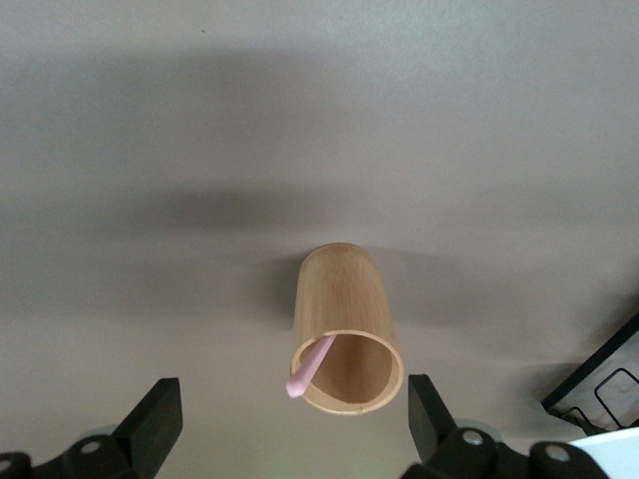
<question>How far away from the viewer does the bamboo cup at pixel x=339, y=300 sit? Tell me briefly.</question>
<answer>The camera is 28.2 cm from the bamboo cup at pixel x=339, y=300.</answer>
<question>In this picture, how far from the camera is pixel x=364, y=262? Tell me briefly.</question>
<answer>34.7 cm from the camera.</answer>
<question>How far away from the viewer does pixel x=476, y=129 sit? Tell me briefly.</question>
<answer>Close to 31.1 cm.</answer>
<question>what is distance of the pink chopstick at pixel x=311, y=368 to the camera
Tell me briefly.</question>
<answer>Close to 26.4 cm.</answer>
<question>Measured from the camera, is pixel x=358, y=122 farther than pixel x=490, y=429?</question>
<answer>No</answer>
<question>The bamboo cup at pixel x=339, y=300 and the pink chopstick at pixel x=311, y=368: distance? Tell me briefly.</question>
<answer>The distance is about 5.2 cm.</answer>
